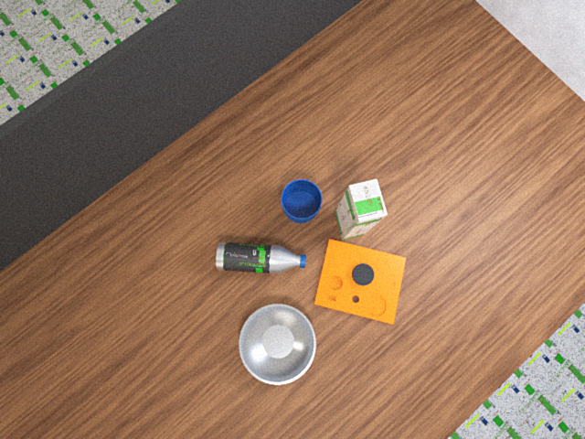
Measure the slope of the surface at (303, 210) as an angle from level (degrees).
0°.
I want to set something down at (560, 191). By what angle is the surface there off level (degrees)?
0°.
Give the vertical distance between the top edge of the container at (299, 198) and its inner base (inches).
2.9 inches.
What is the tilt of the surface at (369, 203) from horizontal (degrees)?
0°.
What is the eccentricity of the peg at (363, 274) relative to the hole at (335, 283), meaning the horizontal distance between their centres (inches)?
2.6 inches.
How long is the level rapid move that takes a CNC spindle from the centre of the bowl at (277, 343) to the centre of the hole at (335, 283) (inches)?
7.3 inches.
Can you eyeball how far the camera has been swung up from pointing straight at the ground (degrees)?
12°.
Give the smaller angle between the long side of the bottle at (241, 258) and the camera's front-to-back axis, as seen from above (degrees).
87°.
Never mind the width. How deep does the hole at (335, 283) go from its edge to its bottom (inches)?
0.3 inches.
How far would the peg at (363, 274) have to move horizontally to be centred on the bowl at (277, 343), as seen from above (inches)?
9.7 inches.
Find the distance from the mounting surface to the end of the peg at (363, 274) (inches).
0.4 inches.
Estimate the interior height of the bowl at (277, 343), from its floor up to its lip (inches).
1.5 inches.
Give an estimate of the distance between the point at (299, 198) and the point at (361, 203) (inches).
10.3 inches.
